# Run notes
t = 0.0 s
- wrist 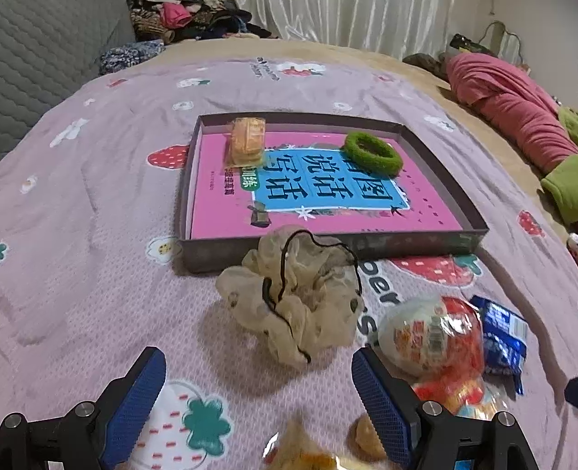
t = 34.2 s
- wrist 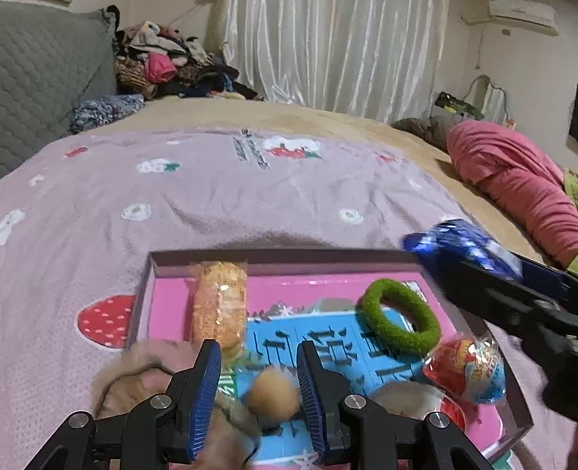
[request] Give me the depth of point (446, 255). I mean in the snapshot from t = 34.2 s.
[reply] 10.6cm
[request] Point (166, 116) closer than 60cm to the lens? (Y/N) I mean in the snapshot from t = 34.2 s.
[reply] N
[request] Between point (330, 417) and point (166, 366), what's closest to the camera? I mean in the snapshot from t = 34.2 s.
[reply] point (330, 417)
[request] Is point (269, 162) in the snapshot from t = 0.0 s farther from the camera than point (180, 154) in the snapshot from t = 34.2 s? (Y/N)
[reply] N
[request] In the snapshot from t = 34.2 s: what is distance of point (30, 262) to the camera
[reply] 20.3cm
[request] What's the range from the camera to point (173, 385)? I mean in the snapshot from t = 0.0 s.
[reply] 14.1cm
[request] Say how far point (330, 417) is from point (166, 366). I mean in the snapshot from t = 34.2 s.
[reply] 7.7cm
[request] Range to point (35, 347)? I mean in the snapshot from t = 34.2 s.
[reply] 14.0cm
